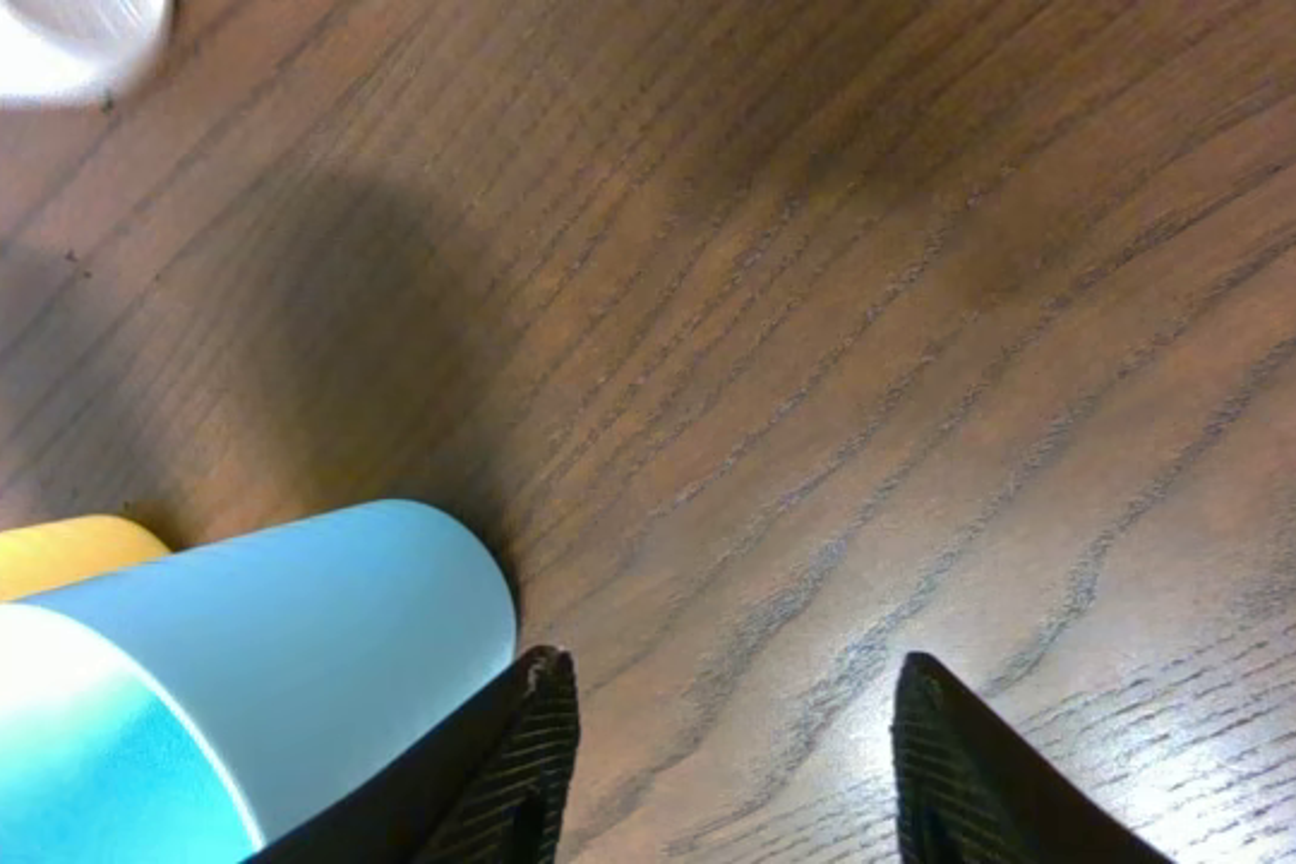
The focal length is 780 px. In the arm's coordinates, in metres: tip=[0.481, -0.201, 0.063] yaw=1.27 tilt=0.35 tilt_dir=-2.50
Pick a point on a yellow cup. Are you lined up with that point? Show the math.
Yellow cup: at (46, 555)
Where the gripper would land: (825, 524)
Error right in the picture ≈ -0.201 m
Error up in the picture ≈ -0.023 m
Picture right, in the arm's axes = (cos(yaw), sin(yaw)) = (cos(1.27), sin(1.27)) = (0.296, 0.955)
Picture up, in the arm's axes = (-sin(yaw), cos(yaw)) = (-0.955, 0.296)
Move = error right · picture right + error up · picture up = -0.201 · (0.296, 0.955) + (-0.023) · (-0.955, 0.296) = (-0.038, -0.199) m
New position = tip + move = (0.481, -0.201) + (-0.038, -0.199) = (0.443, -0.400) m
Distance to move = √((-0.038)² + (-0.199)²) = 0.203 m
Lined up (within 0.02 m)? 0.203 ≥ 0.02, so no
